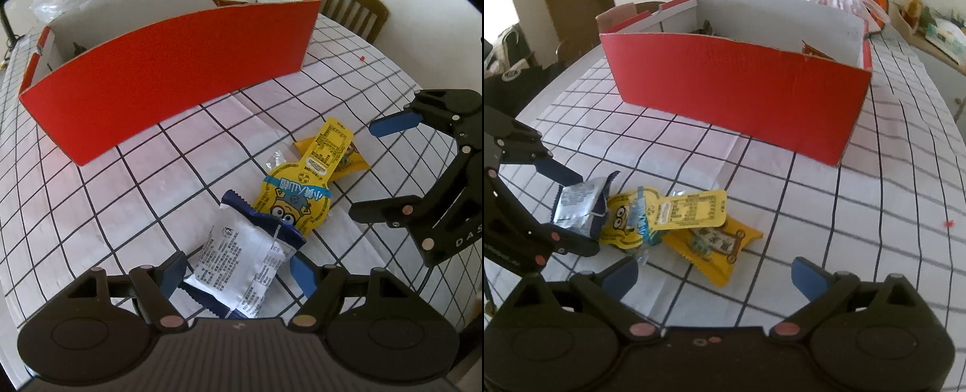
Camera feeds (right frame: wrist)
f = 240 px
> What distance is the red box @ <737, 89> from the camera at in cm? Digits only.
19.3
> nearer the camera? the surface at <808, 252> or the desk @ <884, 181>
surface at <808, 252>
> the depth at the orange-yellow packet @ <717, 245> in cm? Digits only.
15.6
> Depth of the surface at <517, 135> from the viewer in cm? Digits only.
14.4
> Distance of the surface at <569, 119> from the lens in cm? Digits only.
28.4
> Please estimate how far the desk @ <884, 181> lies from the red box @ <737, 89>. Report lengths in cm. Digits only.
16.5
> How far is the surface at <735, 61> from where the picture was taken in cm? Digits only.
16.7
